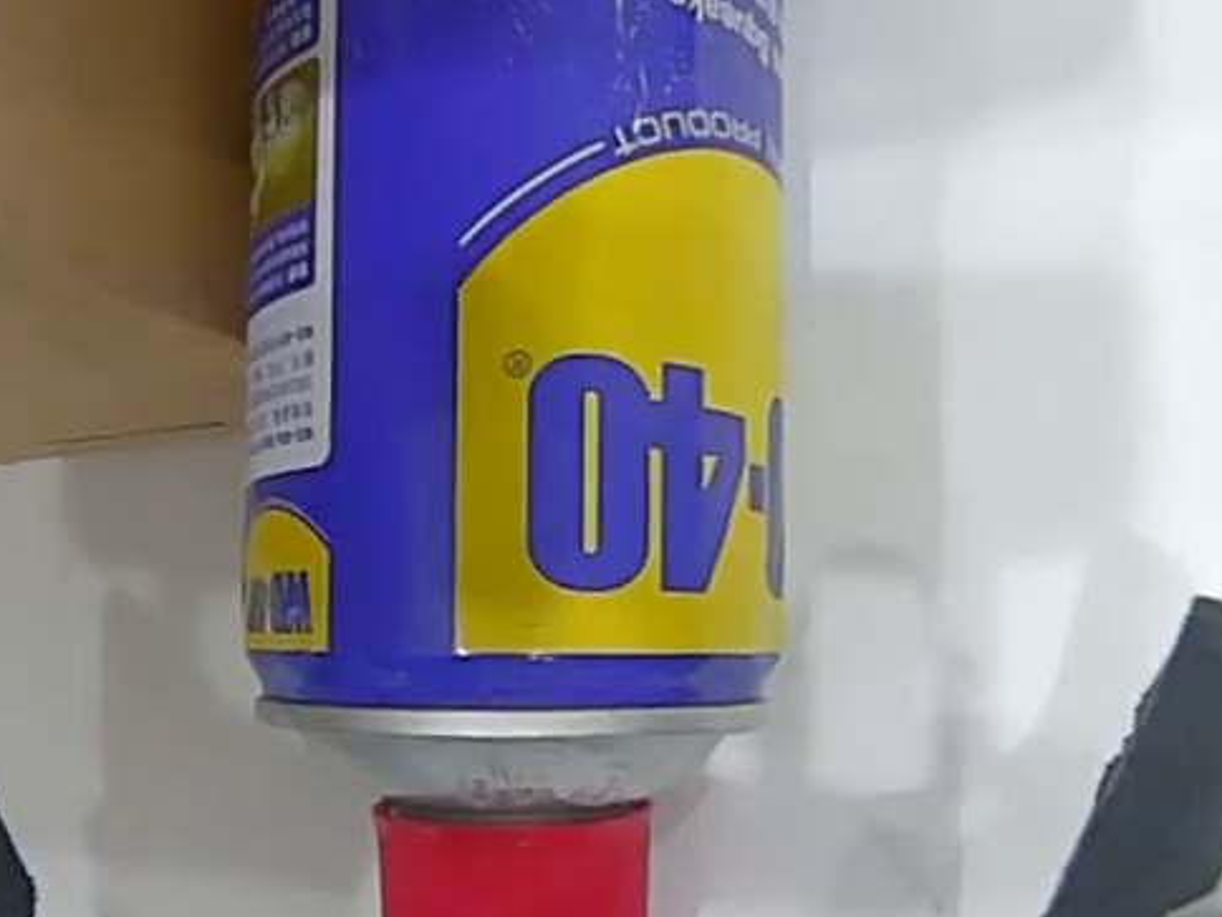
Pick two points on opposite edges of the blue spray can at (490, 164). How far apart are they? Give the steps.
Physical span ≈ 5.7 cm
Edges: (251, 164), (783, 164)
Apparent span = 783 - 251 = 532 px
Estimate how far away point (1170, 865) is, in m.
0.086
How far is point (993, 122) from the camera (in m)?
0.173
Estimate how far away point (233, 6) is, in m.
0.142
